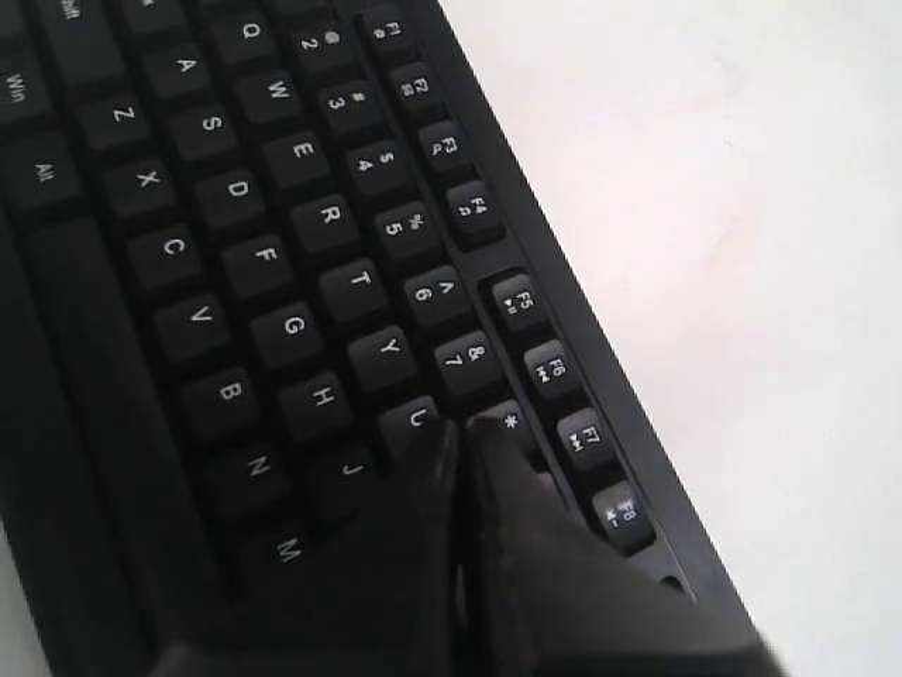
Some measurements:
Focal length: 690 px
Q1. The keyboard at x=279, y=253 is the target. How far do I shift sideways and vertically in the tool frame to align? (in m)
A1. left 0.043 m; up 0.027 m

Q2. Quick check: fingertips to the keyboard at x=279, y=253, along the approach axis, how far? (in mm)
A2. 64 mm

